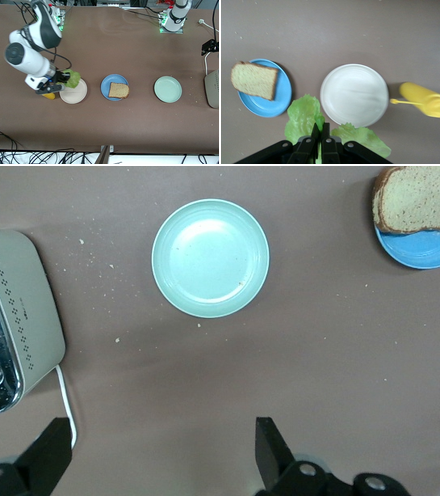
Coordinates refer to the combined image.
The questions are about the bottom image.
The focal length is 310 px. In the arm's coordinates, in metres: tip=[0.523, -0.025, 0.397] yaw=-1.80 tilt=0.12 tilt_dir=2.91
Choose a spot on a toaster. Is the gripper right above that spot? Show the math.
Toaster: pixel (13, 309)
Going straight down, the gripper lands at: (178, 293)
Offset right in the image ≈ -0.214 m
Offset up in the image ≈ 0.009 m (measured parallel to the ground, though from here the point appears below the landing spot)
Image right, in the arm's axes = (cos(yaw), sin(yaw)) = (cos(-1.80), sin(-1.80)) = (-0.227, -0.974)
Image up, in the arm's axes = (-sin(yaw), cos(yaw)) = (0.974, -0.227)
Move = offset right × image right + offset up × image up = -0.214 × (-0.227, -0.974) + 0.009 × (0.974, -0.227) = (0.057, 0.206) m
Target = tip + move = (0.523, -0.025) + (0.057, 0.206) = (0.580, 0.181) m
Distance to move = √(0.057² + 0.206²) = 0.214 m
Lined up (within 0.02 m)? 0.214 ≥ 0.02, so no
